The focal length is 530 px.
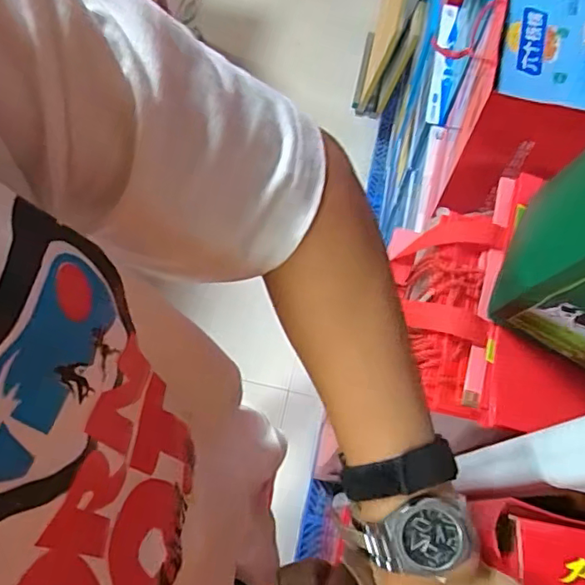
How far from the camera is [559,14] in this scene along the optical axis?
2.231 feet

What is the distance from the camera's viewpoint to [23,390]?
183 mm

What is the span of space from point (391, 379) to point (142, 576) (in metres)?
0.172

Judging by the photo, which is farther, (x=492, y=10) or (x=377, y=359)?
(x=492, y=10)

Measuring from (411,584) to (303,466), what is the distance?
119.4cm

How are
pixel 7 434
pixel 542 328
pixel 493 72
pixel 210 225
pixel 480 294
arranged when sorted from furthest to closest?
pixel 493 72 > pixel 480 294 > pixel 542 328 > pixel 210 225 > pixel 7 434

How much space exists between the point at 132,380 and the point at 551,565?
259mm

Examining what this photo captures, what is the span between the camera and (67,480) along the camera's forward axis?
21.3 cm

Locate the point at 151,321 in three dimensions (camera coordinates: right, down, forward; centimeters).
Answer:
(-8.7, 1.8, 32.2)

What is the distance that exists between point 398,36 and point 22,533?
5.255 feet

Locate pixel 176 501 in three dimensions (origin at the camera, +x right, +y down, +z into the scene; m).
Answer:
(-0.069, 0.125, 0.308)

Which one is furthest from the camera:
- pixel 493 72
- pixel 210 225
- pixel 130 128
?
pixel 493 72

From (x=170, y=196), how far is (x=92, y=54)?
0.212 feet

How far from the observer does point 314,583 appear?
0.482 meters

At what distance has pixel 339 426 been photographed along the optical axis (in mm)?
313

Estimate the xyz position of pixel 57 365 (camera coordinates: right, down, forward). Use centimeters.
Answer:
(-8.9, 2.8, 19.8)

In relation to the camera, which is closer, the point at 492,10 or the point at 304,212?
the point at 304,212

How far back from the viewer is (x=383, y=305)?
0.309 metres

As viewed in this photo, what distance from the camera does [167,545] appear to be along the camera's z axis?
0.294 metres

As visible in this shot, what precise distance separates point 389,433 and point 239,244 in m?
0.137

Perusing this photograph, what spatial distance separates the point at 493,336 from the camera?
22.10 inches

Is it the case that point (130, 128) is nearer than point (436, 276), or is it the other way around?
point (130, 128)

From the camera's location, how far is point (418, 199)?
1.081 m
